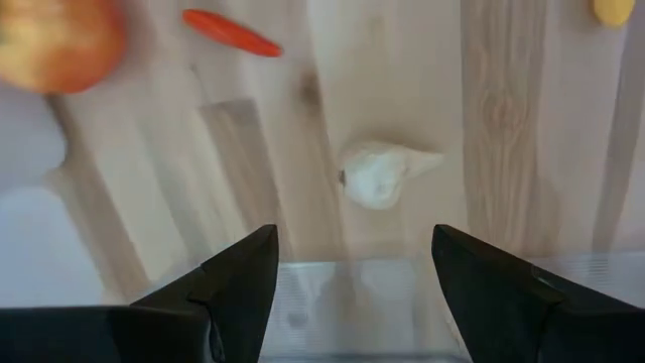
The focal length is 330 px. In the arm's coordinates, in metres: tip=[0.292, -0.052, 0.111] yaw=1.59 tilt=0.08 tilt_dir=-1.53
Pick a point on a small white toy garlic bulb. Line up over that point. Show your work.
Small white toy garlic bulb: pixel (380, 174)
Spot straight below the gripper: (355, 166)
Error right in the picture ≈ 0.014 m
Error up in the picture ≈ -0.004 m
Picture right, in the arm's axes = (cos(yaw), sin(yaw)) = (cos(1.59), sin(1.59)) = (-0.019, 1.000)
Picture up, in the arm's axes = (-sin(yaw), cos(yaw)) = (-1.000, -0.019)
Move = error right · picture right + error up · picture up = 0.014 · (-0.019, 1.000) + (-0.004) · (-1.000, -0.019) = (0.004, 0.014) m
New position = tip + move = (0.292, -0.052) + (0.004, 0.014) = (0.296, -0.038) m
Length of the move = √(0.004² + 0.014²) = 0.015 m
Lined up before the move (within 0.02 m)? 0.015 < 0.02, so yes
